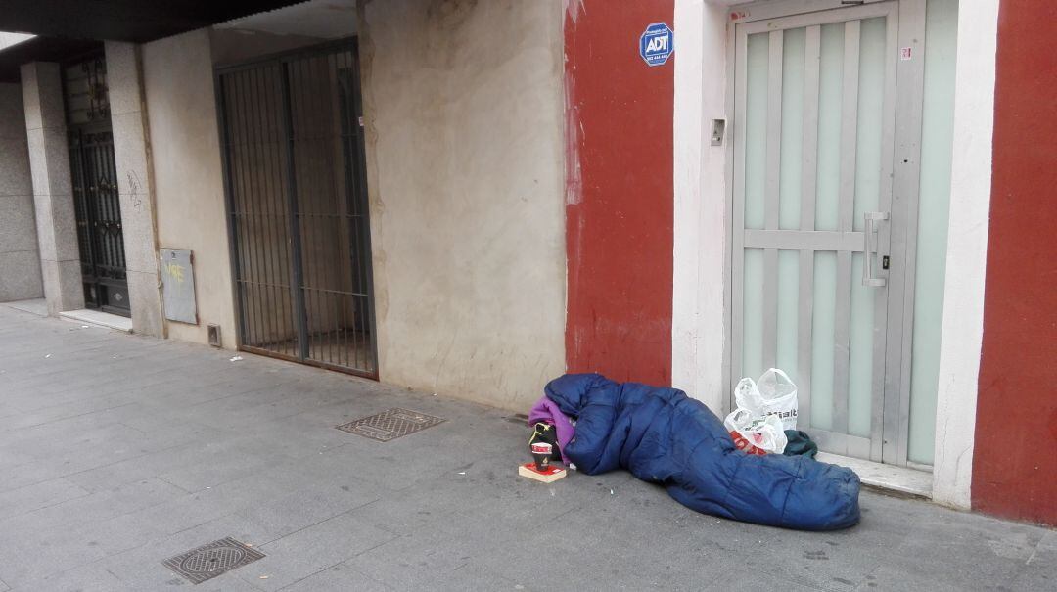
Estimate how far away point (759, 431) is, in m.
4.504
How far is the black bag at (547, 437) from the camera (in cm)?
476.6
